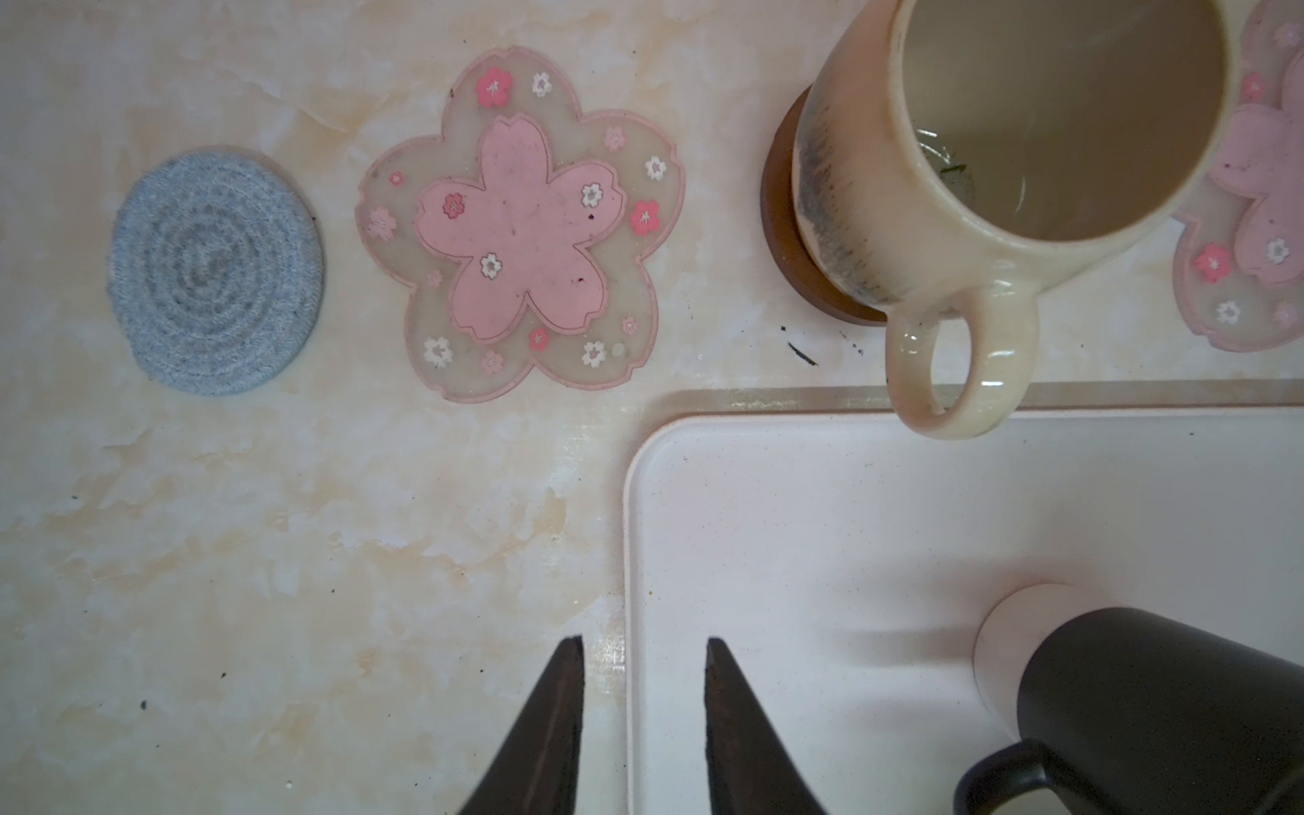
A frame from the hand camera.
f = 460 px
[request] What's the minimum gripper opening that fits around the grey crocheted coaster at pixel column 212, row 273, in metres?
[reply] 0.107
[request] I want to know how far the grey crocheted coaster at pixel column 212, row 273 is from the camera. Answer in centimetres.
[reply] 21.8
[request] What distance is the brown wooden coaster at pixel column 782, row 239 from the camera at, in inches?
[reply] 7.9
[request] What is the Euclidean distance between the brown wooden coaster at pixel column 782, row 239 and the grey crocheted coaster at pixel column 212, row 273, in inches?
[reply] 10.5
